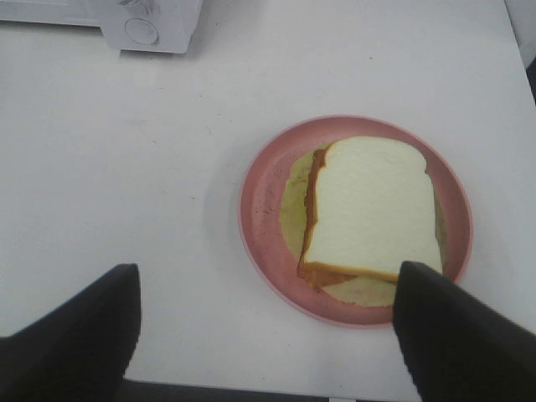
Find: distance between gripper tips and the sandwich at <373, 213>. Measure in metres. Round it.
Approx. 0.25 meters
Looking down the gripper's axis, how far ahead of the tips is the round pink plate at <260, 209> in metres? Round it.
Approx. 0.26 meters
